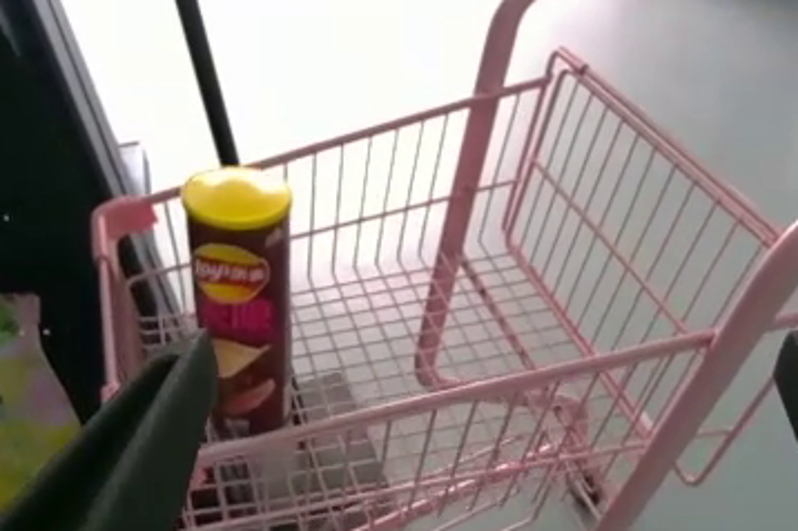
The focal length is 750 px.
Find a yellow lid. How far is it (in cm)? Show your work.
Position in the image: (232, 195)
Endpoints: (181, 198), (290, 198)
Apparent size = 290 - 181 = 109 px
Real size ≈ 6.7 cm
Depth = focal length * real size / apparent size = 750 * 6.7 / 109 = 46.1 cm
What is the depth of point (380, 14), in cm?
273.9
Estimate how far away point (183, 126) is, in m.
2.221
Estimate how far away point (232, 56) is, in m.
2.531
